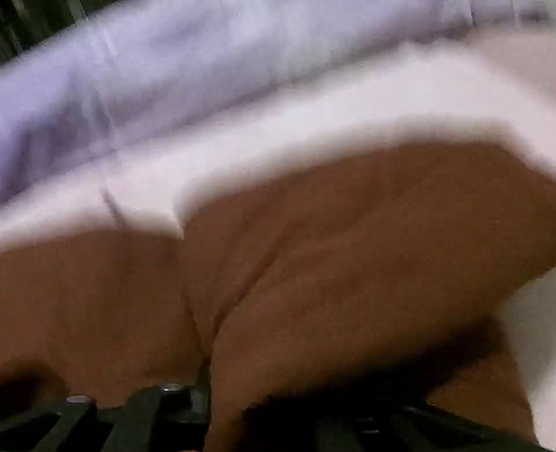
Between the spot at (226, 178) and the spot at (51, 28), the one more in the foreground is the spot at (226, 178).
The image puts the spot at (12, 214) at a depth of 37 cm.
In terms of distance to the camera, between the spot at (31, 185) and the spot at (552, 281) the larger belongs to the spot at (31, 185).
